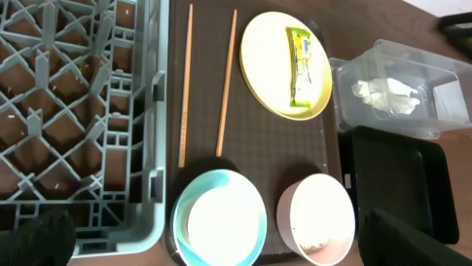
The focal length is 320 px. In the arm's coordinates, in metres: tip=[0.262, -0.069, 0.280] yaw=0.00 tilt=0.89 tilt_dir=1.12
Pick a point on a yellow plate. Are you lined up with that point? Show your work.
Yellow plate: pixel (265, 47)
Going straight down, the gripper lands at: (84, 219)
Offset right in the picture ~ 0.237 m
Offset up in the picture ~ 0.263 m
Picture right, in the arm's axes = (cos(yaw), sin(yaw)) = (cos(0.00), sin(0.00)) = (1.000, 0.000)
Picture up, in the arm's axes = (-sin(yaw), cos(yaw)) = (0.000, 1.000)
Move = offset right * picture right + offset up * picture up = 0.237 * (1.000, 0.000) + 0.263 * (0.000, 1.000) = (0.237, 0.263) m
New position = tip + move = (0.262, -0.069) + (0.237, 0.263) = (0.499, 0.194) m
Length of the move = sqrt(0.237**2 + 0.263**2) = 0.354 m
Lined up (within 0.02 m)? 0.354 >= 0.02, so no
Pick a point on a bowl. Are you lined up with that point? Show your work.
Bowl: pixel (314, 216)
Going straight down, the gripper lands at: (84, 219)
Offset right in the picture ~ 0.313 m
Offset up in the picture ~ 0.006 m
Picture right, in the arm's axes = (cos(yaw), sin(yaw)) = (cos(0.00), sin(0.00)) = (1.000, 0.000)
Picture up, in the arm's axes = (-sin(yaw), cos(yaw)) = (0.000, 1.000)
Move = offset right * picture right + offset up * picture up = 0.313 * (1.000, 0.000) + 0.006 * (0.000, 1.000) = (0.313, 0.006) m
New position = tip + move = (0.262, -0.069) + (0.313, 0.006) = (0.575, -0.063) m
Length of the move = sqrt(0.313**2 + 0.006**2) = 0.313 m
Lined up (within 0.02 m)? 0.313 >= 0.02, so no
